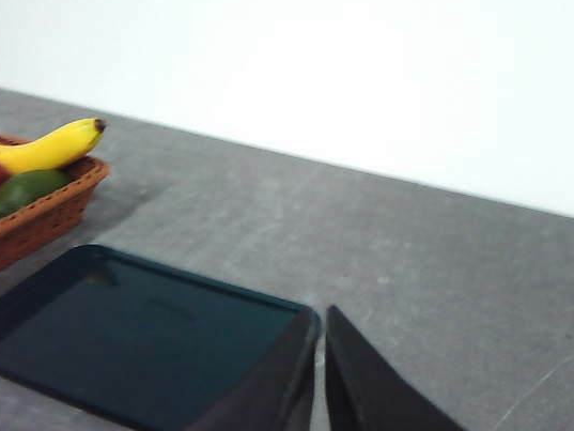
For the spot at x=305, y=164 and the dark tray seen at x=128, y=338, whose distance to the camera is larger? spot at x=305, y=164
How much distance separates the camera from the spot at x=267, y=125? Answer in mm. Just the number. 787
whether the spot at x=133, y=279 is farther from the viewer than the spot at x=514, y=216 No
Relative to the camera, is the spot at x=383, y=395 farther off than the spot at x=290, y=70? No
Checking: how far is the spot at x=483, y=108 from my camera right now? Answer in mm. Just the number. 660
